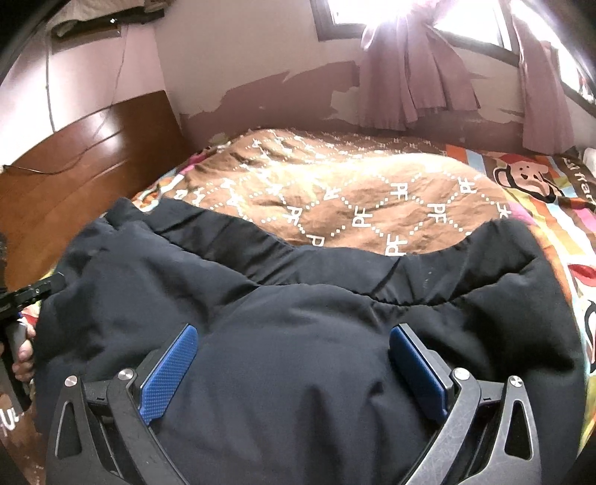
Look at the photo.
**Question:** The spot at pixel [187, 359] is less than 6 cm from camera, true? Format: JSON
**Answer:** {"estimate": false}

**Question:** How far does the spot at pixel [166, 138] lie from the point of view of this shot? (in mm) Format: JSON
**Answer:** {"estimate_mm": 938}

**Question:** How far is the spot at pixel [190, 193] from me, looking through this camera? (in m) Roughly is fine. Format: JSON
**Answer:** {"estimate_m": 0.50}

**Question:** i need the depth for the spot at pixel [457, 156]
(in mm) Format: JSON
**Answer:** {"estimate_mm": 516}

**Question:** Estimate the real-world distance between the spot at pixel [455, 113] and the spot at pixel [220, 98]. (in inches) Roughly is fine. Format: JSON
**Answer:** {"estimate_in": 42}

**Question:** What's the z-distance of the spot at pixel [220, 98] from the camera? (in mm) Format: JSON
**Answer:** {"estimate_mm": 898}

